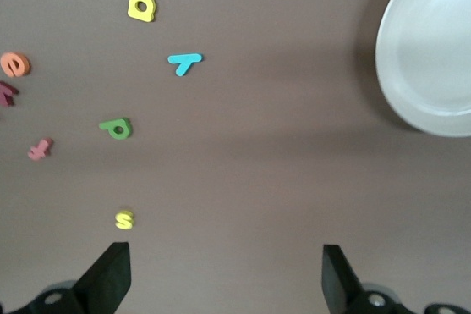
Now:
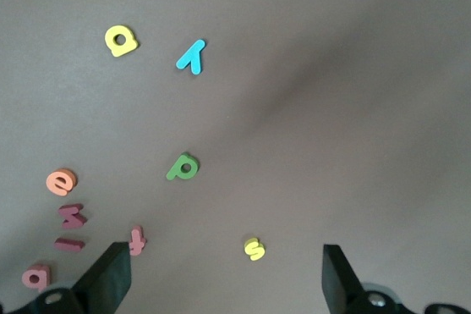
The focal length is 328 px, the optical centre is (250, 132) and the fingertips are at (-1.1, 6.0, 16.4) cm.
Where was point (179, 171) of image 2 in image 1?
[112, 128]
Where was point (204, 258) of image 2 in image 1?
[82, 198]
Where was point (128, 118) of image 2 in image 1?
[104, 62]
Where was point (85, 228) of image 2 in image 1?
[7, 111]
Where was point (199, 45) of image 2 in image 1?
[196, 57]
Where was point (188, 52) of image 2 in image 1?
[184, 55]
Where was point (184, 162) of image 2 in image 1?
[120, 126]
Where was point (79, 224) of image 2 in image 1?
[4, 103]
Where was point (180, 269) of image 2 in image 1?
[58, 193]
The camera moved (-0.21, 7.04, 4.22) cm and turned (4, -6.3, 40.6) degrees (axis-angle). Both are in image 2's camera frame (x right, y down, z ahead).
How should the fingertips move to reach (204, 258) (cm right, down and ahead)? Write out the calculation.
Same point in image 1: (82, 198)
Lens distortion: small
Without the rotation = (82, 198) rotated by (-4, 6.3, -40.6) degrees = (207, 299)
Disparity in y = 299 - 258 = 41 px
Pixels from centre = 299 - 132 = 167 px
Depth = (focal length * move down - pixels from centre * move ahead) / disparity = (328 * 7.04 - 167 * 4.22) / 41 = (2309.12 - 704.74) / 41 = 1604.38 / 41 = 39.1 cm
Right of the camera ≈ -5.6 cm
Down from the camera ≈ 15.1 cm
Offset = (right, down, depth) - fingertips = (-5.6, 15.1, 39.1) - (-1.1, 6.0, 16.4) = (-4.5, 9.1, 22.7) cm
Between the fingers? no
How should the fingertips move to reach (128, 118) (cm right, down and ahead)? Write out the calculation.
Same point in image 1: (104, 62)
Lens distortion: small
Without the rotation = (104, 62) rotated by (-4, 6.3, -40.6) degrees = (141, 181)
Disparity in y = 181 - 118 = 63 px
Pixels from centre = 181 - 132 = 49 px
Depth = (focal length * move down - pixels from centre * move ahead) / disparity = (328 * 7.04 - 49 * 4.22) / 63 = (2309.12 - 206.78) / 63 = 2102.34 / 63 = 33.4 cm
Right of the camera = (x - centre x) * depth / focal length = (128 - 250) * 33.4 / 328 = -12.4 cm
Down from the camera = (y - centre y) * depth / focal length = (118 - 132) * 33.4 / 328 = -1.4 cm
Offset = (right, down, depth) - fingertips = (-12.4, -1.4, 33.4) - (-1.1, 6.0, 16.4) = (-11.3, -7.4, 17.0) cm
Between the fingers? no
